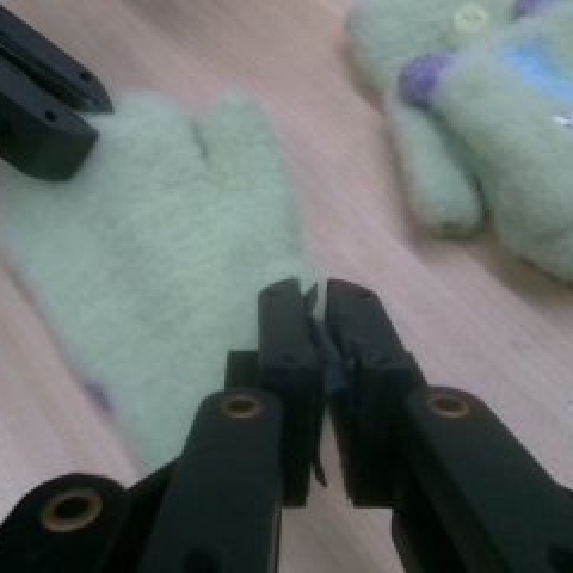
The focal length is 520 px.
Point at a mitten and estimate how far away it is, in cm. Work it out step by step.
Pixel: (153, 239)
Endpoints: (52, 333), (289, 186)
Size in pixels = √((289 − 52)² + (333 − 186)²) = 279 px
Actual size ≈ 7.9 cm
Depth = focal length × actual size ÷ size in pixels = 520 × 7.9 ÷ 279 = 14.7 cm
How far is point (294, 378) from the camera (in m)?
0.075
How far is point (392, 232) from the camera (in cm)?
15.0
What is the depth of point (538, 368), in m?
0.128
